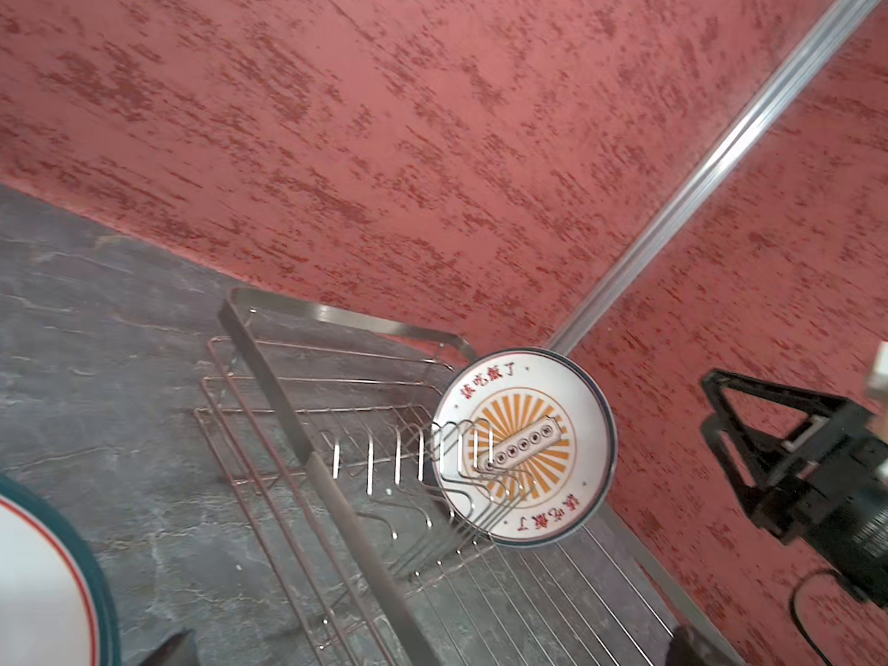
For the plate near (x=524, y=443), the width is 6.9 in.
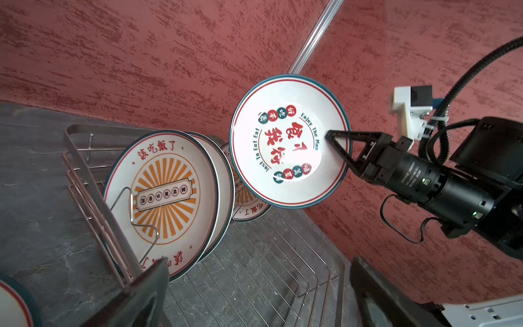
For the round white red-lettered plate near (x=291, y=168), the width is 6.4 in.
